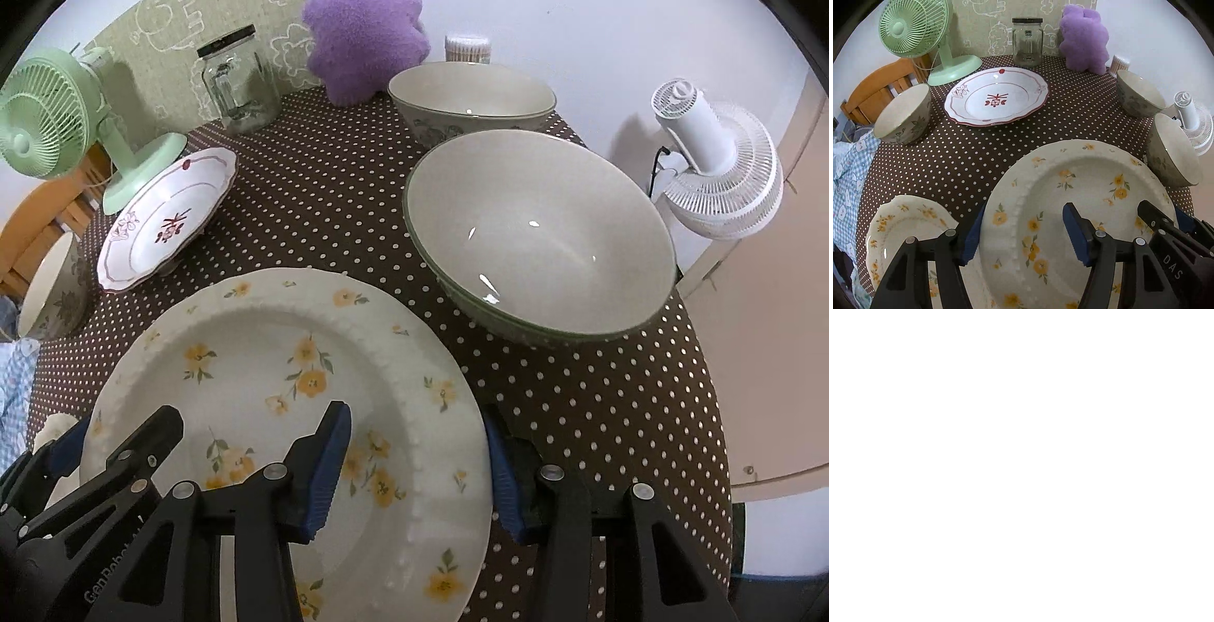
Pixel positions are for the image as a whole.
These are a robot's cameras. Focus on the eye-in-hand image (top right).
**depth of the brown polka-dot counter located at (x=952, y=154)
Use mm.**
191

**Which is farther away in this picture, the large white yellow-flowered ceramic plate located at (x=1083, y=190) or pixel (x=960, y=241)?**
large white yellow-flowered ceramic plate located at (x=1083, y=190)

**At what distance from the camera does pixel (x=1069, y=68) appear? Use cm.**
31.0

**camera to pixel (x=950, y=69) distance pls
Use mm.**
299

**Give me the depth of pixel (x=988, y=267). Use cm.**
7.7

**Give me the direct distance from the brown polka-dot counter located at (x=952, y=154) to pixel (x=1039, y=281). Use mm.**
187

